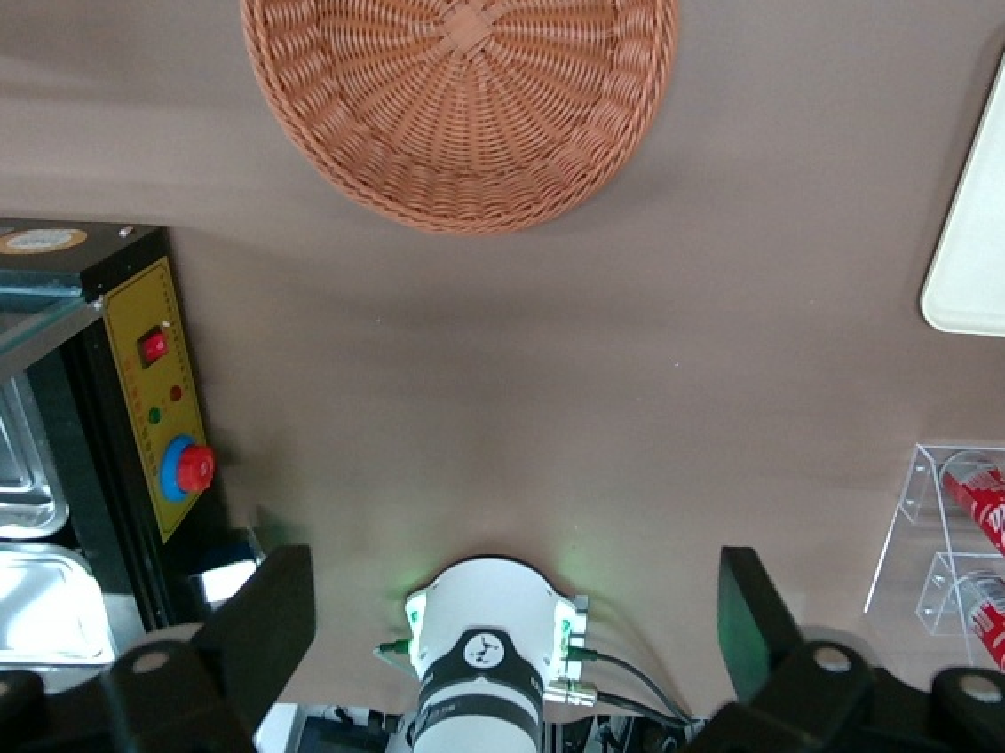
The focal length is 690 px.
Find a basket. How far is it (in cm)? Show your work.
Location: (458, 55)
Edges: (254, 67), (668, 67)
Size in pixels = 668 - 254 = 414 px
True size ≈ 28.6 cm
Distance = focal length × true size / size in pixels = 690 × 28.6 / 414 = 47.7 cm
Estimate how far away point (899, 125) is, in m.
0.554
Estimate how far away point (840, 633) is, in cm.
80.3
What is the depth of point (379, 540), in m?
0.738
